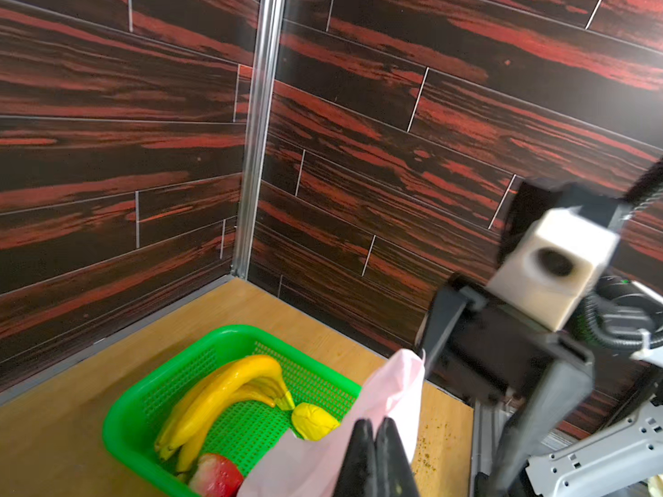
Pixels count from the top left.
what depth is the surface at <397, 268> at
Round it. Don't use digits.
seventy centimetres
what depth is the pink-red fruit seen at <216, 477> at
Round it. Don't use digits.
forty-two centimetres
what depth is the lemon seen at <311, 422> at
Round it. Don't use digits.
fifty-two centimetres
